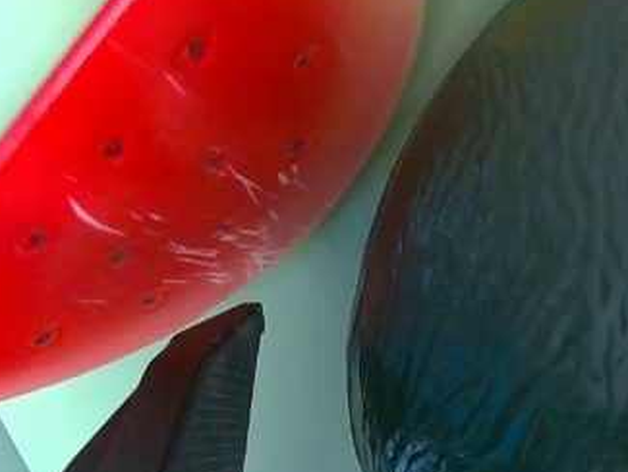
What's the distance between the surface at <518, 302> and the surface at <520, 107>?
0.024 m
is there a dark green avocado here
yes
